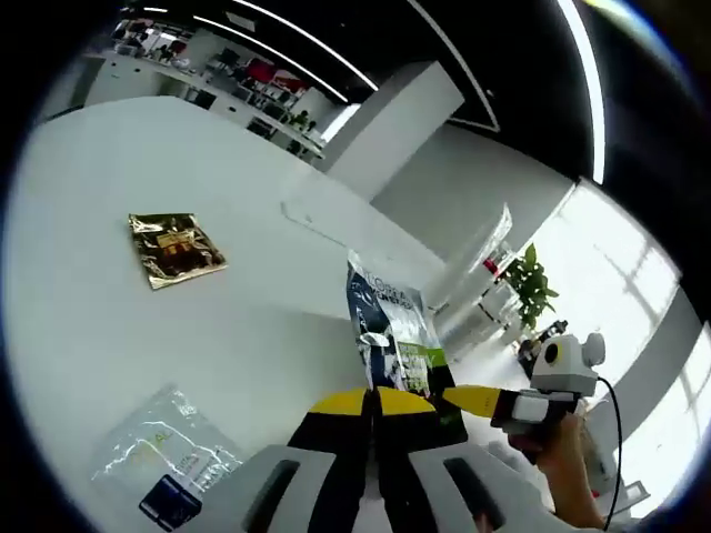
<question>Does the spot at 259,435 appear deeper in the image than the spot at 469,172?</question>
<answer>No</answer>
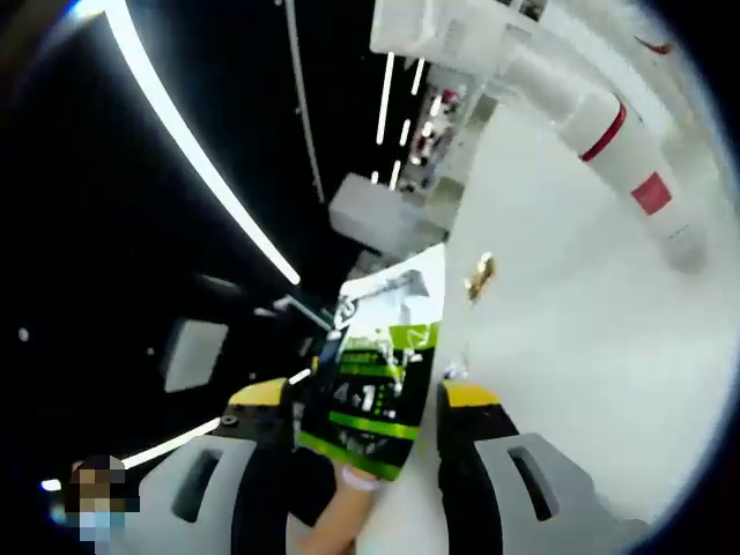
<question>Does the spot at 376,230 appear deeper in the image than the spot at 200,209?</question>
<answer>Yes</answer>
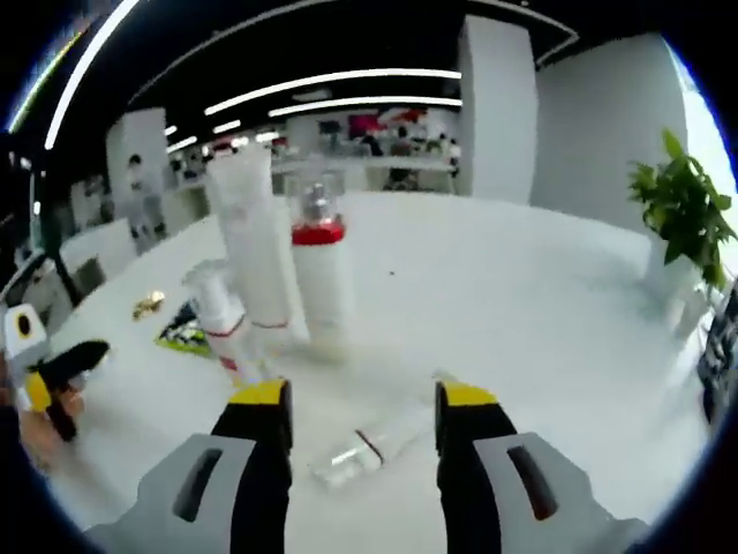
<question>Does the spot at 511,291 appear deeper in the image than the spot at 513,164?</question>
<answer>No</answer>
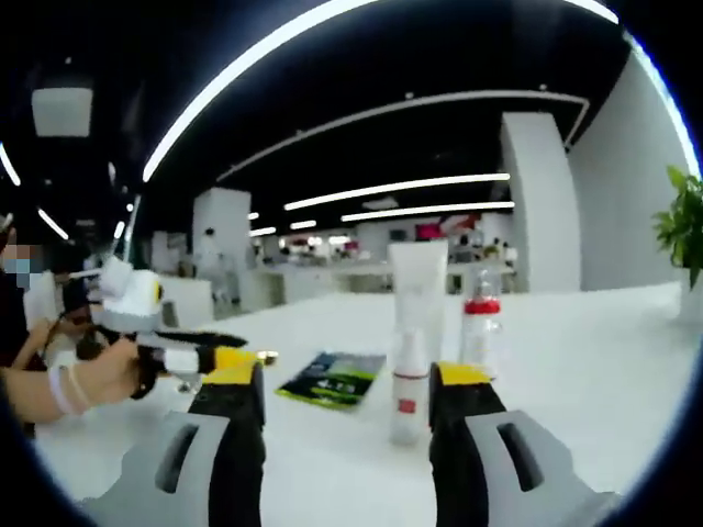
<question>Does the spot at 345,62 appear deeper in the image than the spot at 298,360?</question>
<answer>Yes</answer>
